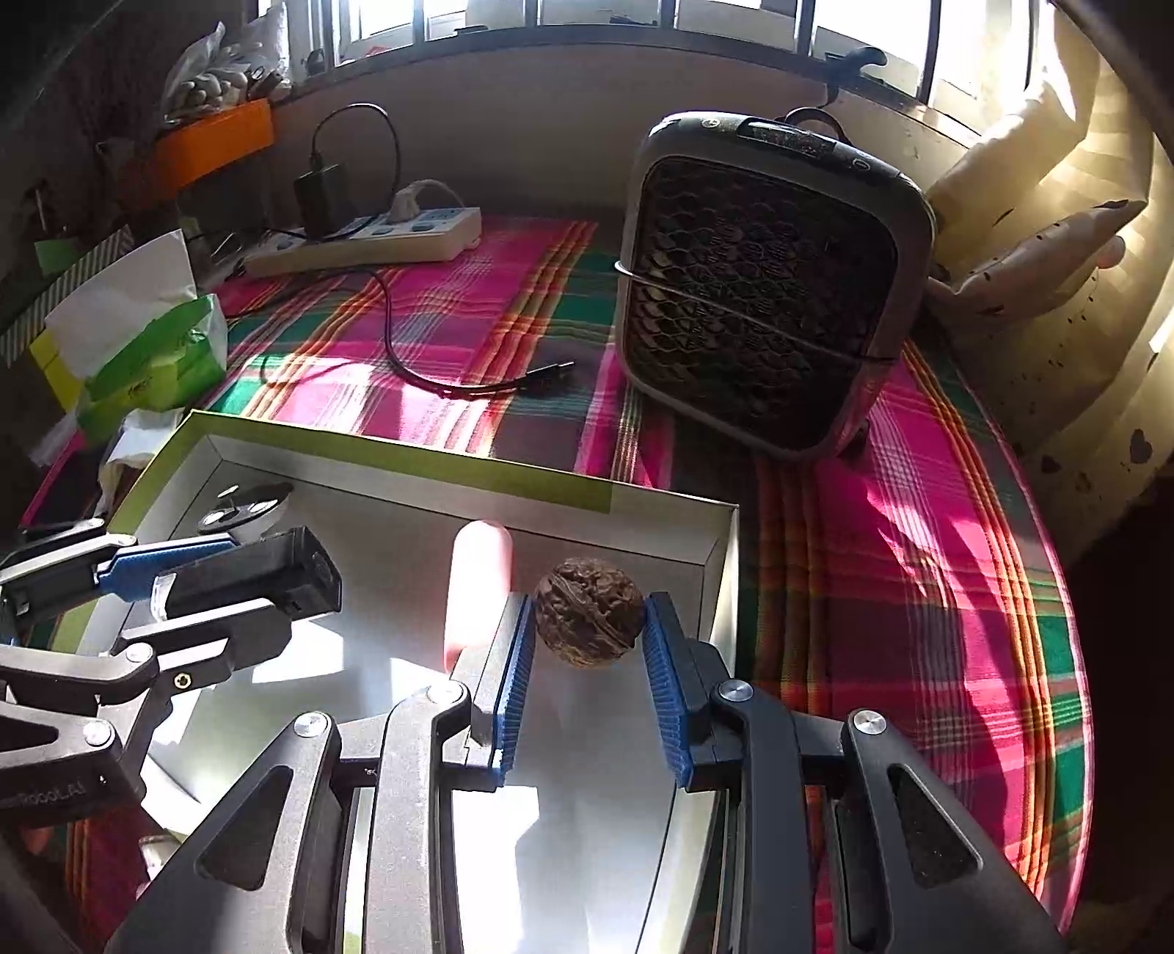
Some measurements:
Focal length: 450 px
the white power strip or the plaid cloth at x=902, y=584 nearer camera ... the plaid cloth
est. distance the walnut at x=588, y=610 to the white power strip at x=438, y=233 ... 32 cm
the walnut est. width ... 3 cm
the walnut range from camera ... 11 cm
